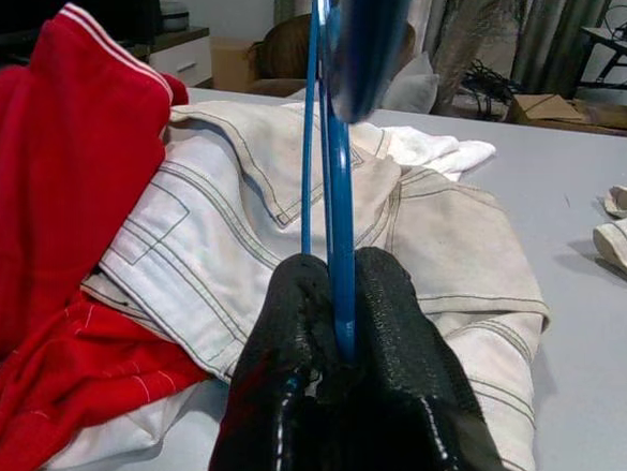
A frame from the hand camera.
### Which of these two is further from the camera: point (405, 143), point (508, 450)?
Point (405, 143) is the more distant one.

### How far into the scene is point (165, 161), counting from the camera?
It's about 30.3 cm away.

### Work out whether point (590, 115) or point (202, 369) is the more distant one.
Point (590, 115), it's more distant.

